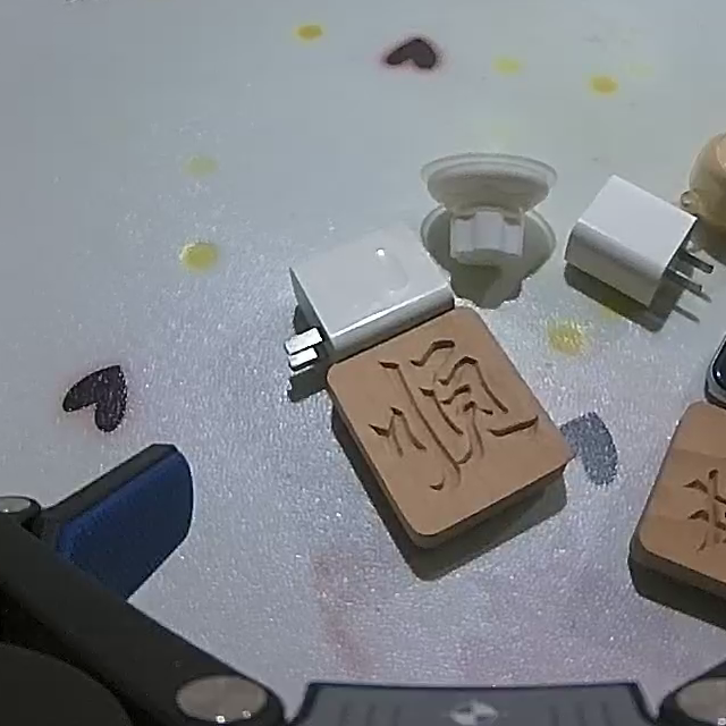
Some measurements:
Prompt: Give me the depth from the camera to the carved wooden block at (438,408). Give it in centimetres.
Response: Maybe 30.1 centimetres.

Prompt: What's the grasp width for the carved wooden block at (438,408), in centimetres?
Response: The carved wooden block at (438,408): about 6.4 centimetres.

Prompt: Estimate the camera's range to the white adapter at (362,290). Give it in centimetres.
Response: The white adapter at (362,290) sits about 31.8 centimetres away.

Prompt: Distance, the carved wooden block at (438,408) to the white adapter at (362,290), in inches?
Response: Roughly 2.1 inches.

